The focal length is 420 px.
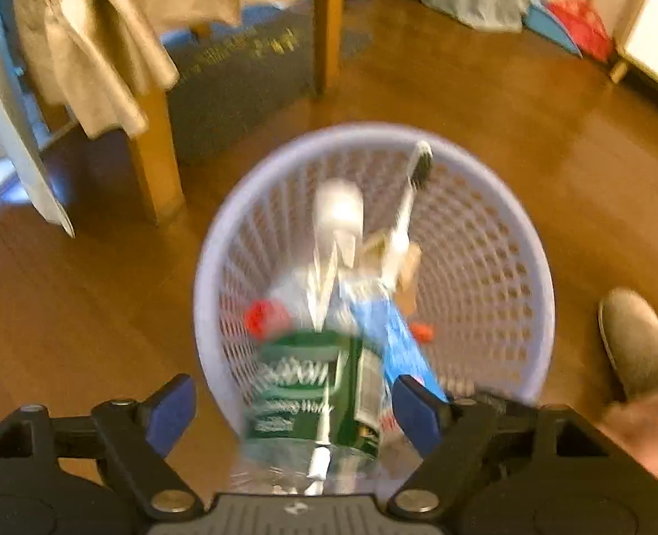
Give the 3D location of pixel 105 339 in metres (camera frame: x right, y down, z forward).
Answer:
(-0.267, 0.085, 0.431)

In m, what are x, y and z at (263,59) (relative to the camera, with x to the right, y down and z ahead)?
(-0.127, -0.426, 0.751)

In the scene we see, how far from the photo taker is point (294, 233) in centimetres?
31.6

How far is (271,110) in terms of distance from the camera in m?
0.665

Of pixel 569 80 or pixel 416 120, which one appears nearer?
pixel 416 120

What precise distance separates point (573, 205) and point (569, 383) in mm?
343

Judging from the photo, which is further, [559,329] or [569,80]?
[569,80]

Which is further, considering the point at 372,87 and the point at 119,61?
the point at 372,87

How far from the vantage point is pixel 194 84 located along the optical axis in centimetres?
68.8

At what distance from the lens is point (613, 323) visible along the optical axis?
48.1 cm

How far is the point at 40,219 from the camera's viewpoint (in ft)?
1.655

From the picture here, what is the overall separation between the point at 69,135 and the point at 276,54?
0.443 metres

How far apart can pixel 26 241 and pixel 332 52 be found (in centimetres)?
56.9

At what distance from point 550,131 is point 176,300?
79.7 centimetres

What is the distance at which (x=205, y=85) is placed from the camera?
2.254 ft

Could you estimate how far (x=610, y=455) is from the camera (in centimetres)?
6.4

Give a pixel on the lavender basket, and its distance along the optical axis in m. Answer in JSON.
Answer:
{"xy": [524, 239], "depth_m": 0.262}

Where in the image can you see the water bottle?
[326, 373]

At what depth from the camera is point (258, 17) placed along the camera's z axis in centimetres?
85.5
